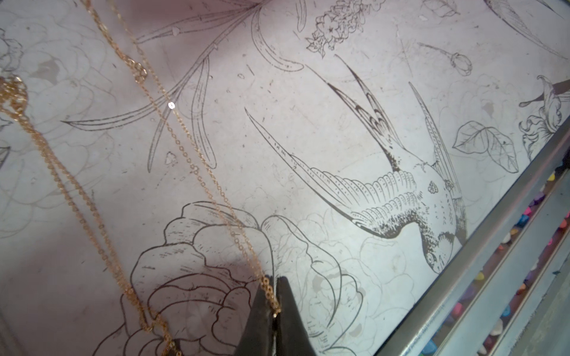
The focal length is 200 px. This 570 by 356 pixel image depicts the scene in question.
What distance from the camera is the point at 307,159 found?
0.421 feet

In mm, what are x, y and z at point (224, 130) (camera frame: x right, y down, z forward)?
(-31, -25, 120)

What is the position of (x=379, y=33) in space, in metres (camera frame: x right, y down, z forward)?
(0.082, -0.104, 0.157)

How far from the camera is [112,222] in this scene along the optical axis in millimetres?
101

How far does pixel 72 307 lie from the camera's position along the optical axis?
0.09 m

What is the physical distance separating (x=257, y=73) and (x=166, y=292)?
129mm

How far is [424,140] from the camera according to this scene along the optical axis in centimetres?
15.0

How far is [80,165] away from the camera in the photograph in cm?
10.2

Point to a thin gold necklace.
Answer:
(195, 167)

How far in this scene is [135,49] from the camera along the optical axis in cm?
11.7

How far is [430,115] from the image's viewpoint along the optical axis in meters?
0.15

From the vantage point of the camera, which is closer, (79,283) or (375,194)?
(79,283)

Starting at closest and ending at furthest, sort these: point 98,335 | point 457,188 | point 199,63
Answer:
point 98,335, point 199,63, point 457,188

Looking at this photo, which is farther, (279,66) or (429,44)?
(429,44)

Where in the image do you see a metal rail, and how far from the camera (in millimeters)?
(493, 247), 147 millimeters

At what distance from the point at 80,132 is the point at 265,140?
0.10m

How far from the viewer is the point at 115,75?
11.2 centimetres

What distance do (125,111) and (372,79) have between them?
163 mm

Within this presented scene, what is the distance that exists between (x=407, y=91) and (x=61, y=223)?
229mm
